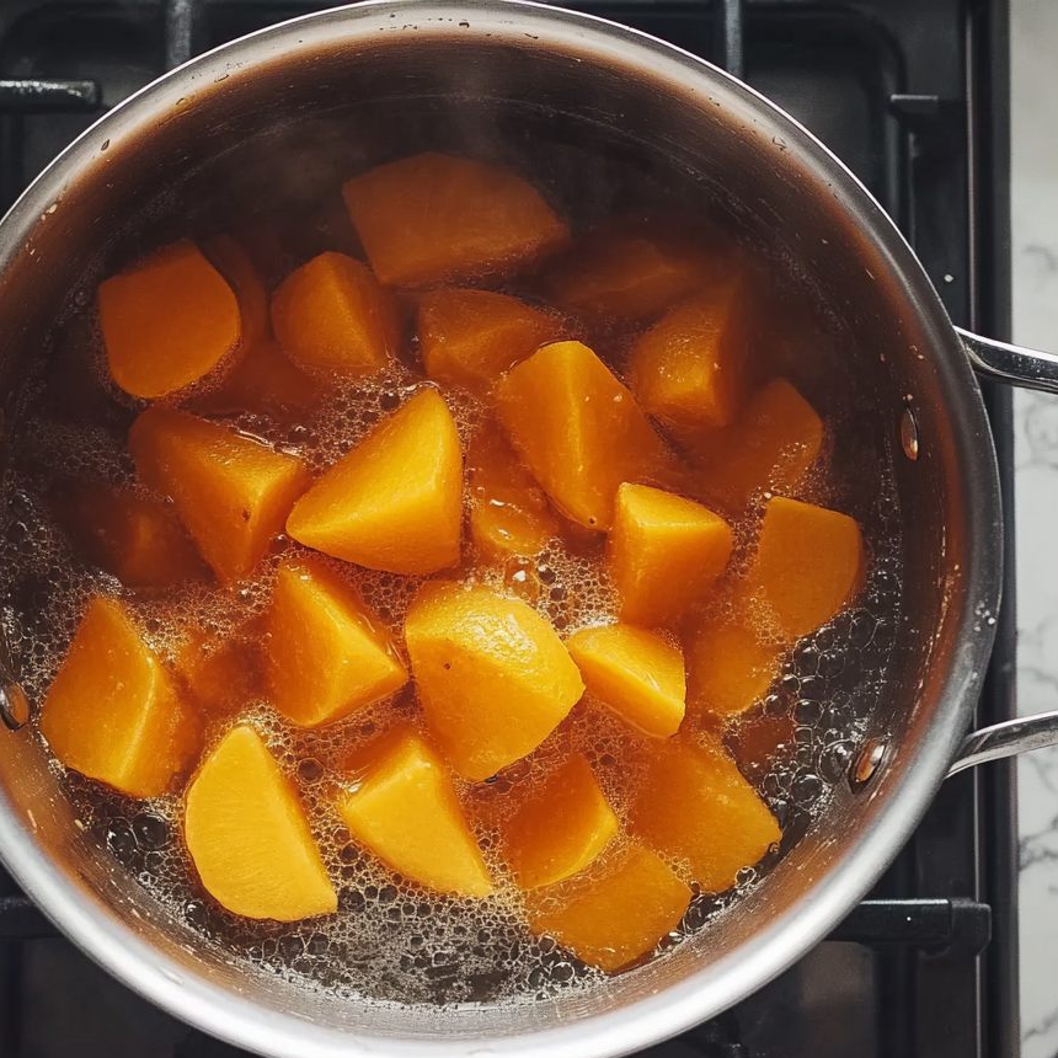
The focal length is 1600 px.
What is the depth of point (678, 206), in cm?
41.5
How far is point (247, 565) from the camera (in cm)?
40.0
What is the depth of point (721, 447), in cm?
41.2
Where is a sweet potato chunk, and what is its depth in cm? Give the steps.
Pixel: (449, 220)
Edges: (348, 212), (566, 229)
Size in the image = √((566 - 348)² + (229 - 212)²) = 219 px
Physical size ≈ 5.5 cm
Distance = focal length × physical size / size in the image = 1600 × 5.5 / 219 = 40.2 cm
